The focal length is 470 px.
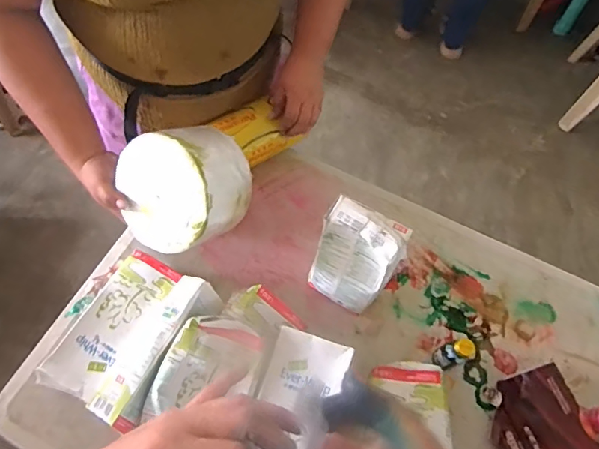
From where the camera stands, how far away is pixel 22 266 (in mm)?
1348

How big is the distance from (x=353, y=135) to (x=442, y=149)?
0.335 meters

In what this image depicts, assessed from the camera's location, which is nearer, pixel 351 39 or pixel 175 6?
pixel 175 6

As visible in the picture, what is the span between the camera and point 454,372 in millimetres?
696

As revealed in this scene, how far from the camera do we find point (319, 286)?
0.693 m

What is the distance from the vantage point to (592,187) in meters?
1.598

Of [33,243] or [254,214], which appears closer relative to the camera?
[254,214]

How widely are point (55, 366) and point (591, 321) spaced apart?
750mm

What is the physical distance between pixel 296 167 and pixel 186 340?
1.221 feet

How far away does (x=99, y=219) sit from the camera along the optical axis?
1409mm

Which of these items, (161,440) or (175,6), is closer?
(161,440)

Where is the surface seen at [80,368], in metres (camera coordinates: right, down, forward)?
(-0.277, 0.181, 0.584)

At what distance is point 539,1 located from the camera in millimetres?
1919

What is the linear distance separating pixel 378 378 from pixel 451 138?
4.622ft

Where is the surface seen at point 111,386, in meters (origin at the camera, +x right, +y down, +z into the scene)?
(-0.222, 0.191, 0.551)

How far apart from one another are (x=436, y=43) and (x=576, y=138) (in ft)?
2.044

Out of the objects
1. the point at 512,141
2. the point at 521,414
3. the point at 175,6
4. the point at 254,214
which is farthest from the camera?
the point at 512,141

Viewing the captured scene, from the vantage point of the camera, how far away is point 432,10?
1846 millimetres

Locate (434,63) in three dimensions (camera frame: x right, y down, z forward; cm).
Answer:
(53.7, -64.8, 192.1)

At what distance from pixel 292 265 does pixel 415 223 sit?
0.218 metres

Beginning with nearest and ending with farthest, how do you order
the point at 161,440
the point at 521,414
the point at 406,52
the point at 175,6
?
1. the point at 161,440
2. the point at 175,6
3. the point at 521,414
4. the point at 406,52

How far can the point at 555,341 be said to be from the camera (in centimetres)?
72.1

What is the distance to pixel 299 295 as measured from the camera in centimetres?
71.7
